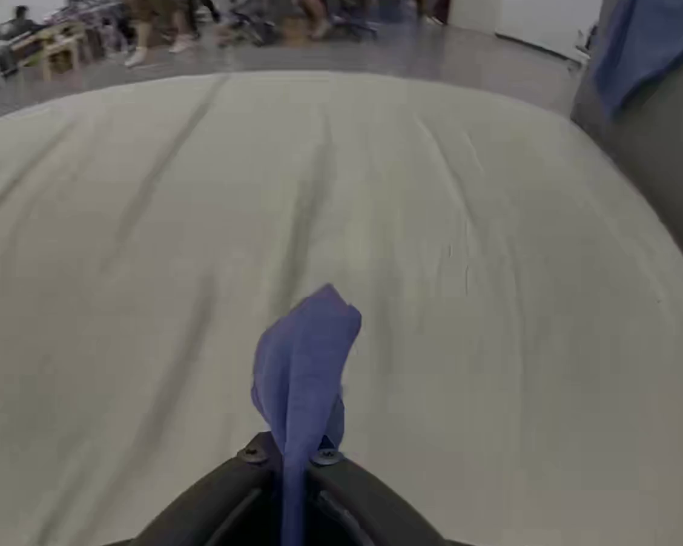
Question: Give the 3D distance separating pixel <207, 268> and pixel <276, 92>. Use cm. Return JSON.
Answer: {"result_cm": 49.1}

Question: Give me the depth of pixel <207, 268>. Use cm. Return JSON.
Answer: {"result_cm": 31.7}

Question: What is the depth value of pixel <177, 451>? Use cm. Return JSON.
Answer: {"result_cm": 20.5}

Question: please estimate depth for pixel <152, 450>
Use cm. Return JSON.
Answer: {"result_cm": 20.1}

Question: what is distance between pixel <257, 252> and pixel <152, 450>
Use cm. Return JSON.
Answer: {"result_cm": 20.9}

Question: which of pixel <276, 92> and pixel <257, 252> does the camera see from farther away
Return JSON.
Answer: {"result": "pixel <276, 92>"}

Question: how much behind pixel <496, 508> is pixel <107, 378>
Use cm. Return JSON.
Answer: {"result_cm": 3.3}

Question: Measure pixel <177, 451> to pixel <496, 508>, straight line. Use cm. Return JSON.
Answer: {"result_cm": 23.8}

